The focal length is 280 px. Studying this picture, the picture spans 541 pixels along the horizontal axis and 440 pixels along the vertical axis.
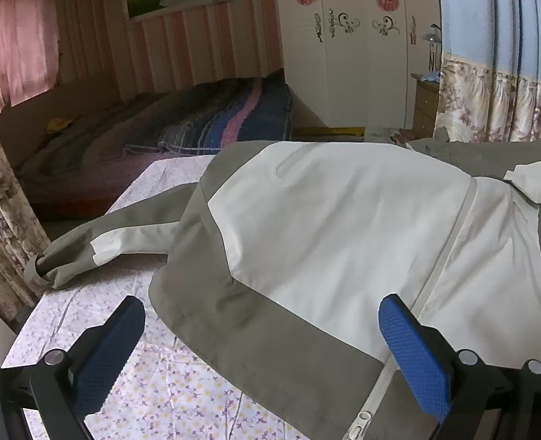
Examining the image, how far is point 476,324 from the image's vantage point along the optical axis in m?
0.215

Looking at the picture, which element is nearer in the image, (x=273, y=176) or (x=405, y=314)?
(x=405, y=314)

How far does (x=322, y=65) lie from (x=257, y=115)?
1.229 m

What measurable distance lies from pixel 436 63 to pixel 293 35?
1.380 metres

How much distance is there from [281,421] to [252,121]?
58.51 inches

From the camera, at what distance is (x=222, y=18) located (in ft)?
8.331

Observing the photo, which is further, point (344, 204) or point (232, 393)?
point (344, 204)

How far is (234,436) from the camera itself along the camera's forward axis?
0.184m

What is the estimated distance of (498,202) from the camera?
290mm

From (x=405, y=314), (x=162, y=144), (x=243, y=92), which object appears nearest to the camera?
(x=405, y=314)

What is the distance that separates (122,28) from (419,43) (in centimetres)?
331.6

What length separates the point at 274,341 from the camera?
0.235 metres

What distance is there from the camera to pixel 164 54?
9.166 feet

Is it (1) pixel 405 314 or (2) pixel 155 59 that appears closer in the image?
(1) pixel 405 314

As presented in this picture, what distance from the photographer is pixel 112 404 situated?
20.1cm

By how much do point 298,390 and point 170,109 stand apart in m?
2.207

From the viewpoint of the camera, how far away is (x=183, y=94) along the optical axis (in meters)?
2.521

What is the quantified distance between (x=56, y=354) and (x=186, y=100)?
2.515 metres

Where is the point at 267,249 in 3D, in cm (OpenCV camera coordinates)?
(-0.3, 2.6, 25.2)

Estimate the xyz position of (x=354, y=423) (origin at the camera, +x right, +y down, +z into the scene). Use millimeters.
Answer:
(68, 162, 178)

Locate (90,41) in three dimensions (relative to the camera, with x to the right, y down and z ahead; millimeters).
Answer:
(-2144, -2157, 2405)

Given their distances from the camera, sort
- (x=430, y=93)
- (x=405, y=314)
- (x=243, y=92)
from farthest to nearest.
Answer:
1. (x=243, y=92)
2. (x=430, y=93)
3. (x=405, y=314)

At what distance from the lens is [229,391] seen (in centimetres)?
22.0
